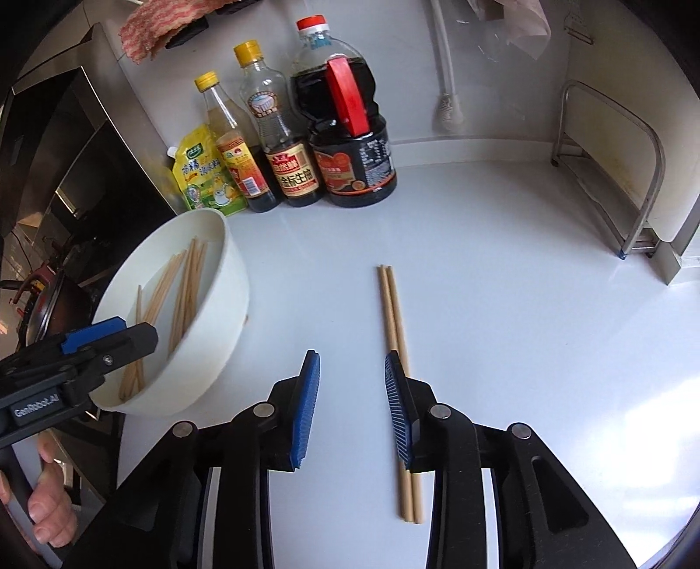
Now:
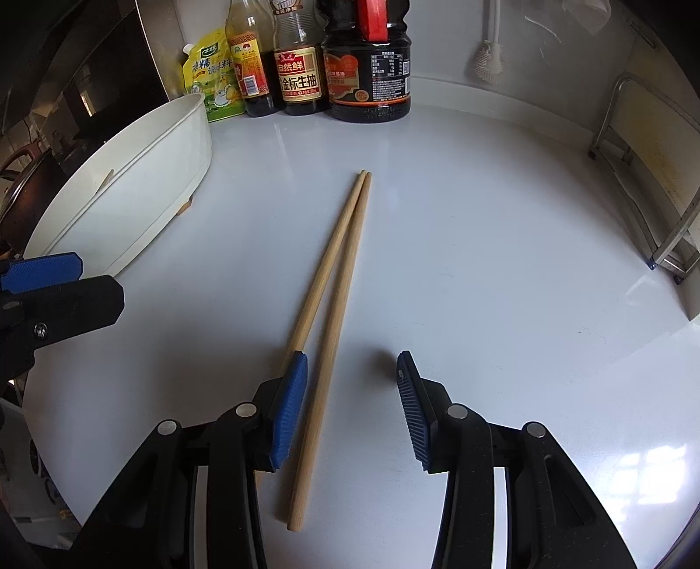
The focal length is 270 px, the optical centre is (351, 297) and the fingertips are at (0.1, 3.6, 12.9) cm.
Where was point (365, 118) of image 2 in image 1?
[363, 201]
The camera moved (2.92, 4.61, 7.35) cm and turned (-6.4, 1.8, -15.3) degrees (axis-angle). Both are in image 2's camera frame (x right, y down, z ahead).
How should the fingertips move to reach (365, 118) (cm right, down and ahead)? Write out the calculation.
In image 1: (363, 201)
Lens distortion: too large to triangulate
Depth ~ 25.5 cm
Right of the camera ~ 1.5 cm
Down from the camera ~ -20.2 cm
From the fingertips = (right, down, depth) - fingertips = (1.5, -20.2, 25.5) - (0.1, 3.6, 12.9) = (1.4, -23.8, 12.6) cm
Between the fingers? no
